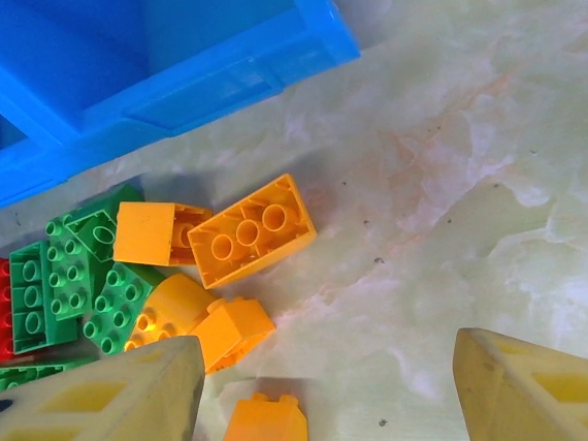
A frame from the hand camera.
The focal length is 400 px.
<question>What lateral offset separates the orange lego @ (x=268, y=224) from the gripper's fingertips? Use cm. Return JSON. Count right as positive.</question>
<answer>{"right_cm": -2.7}</answer>
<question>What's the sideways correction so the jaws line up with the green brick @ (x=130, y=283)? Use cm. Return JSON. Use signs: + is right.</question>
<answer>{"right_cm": -10.7}</answer>
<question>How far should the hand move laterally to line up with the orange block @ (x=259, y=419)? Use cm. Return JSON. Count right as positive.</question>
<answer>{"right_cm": -3.0}</answer>
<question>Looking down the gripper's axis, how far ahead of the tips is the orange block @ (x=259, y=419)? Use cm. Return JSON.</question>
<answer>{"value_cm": 5.3}</answer>
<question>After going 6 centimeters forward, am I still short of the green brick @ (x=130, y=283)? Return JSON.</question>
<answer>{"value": true}</answer>
